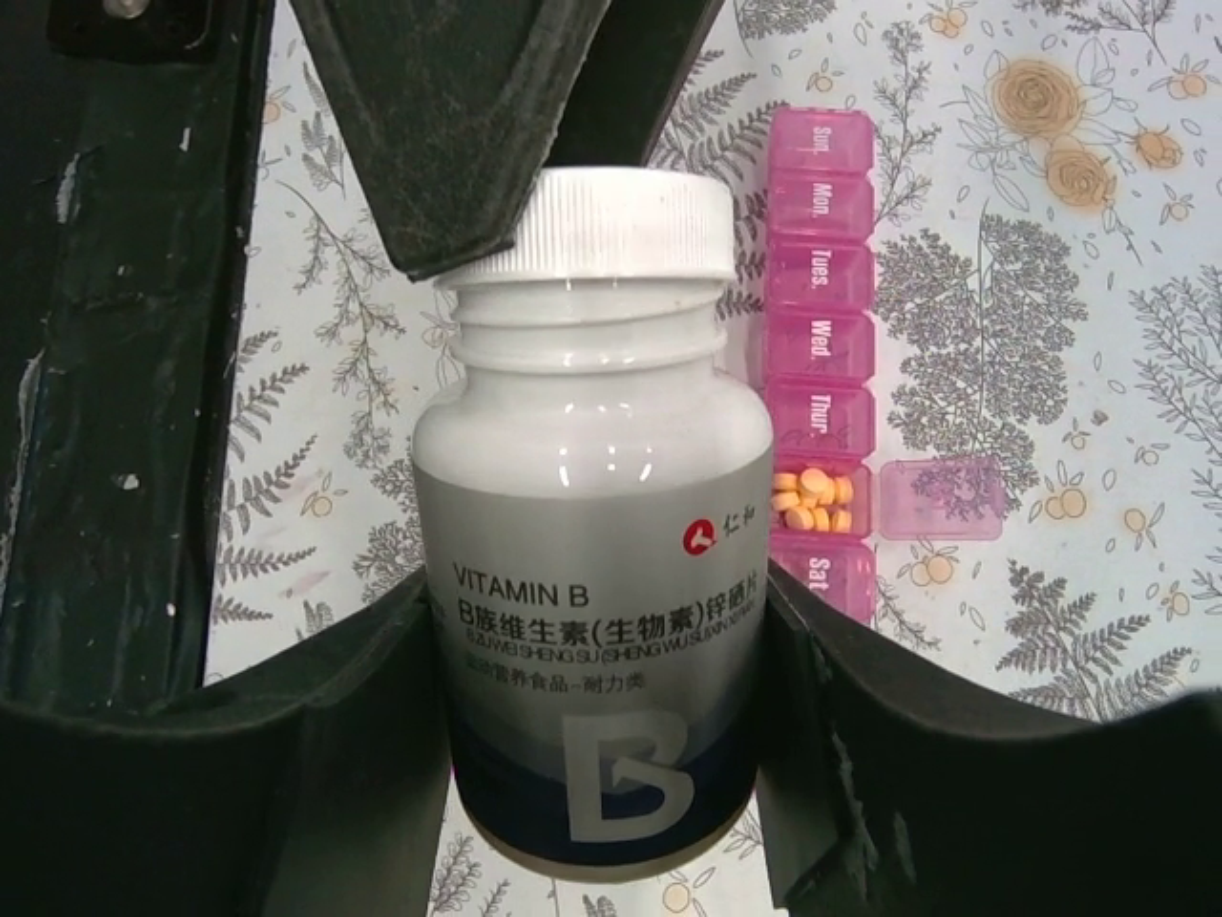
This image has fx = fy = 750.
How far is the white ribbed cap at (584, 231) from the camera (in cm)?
7.5
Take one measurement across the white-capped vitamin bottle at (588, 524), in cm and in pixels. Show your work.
True size ~ 4.5 cm
Opposite edges: (422, 524), (766, 524)
Apparent size = 766 - 422 = 344 px
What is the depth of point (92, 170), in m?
0.312
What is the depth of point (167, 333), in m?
0.297
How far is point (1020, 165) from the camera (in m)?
0.316
